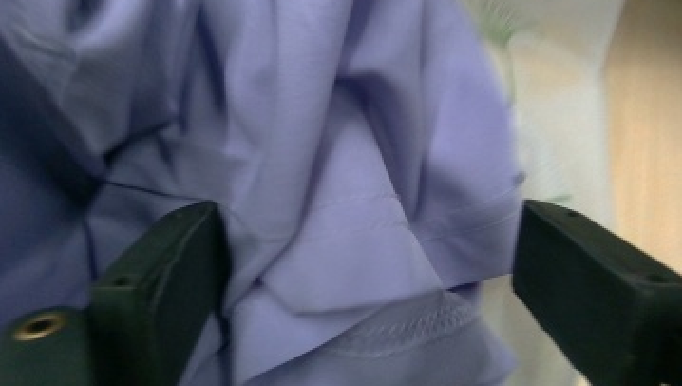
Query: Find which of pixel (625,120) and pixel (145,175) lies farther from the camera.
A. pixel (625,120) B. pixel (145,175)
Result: A
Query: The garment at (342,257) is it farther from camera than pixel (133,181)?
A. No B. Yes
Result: A
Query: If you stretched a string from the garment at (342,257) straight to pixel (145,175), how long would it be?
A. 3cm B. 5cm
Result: B
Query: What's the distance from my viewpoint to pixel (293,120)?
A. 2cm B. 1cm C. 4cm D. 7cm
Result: D
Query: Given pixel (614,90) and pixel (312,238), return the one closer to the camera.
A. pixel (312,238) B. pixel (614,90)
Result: A
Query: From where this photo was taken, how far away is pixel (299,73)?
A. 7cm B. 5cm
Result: A
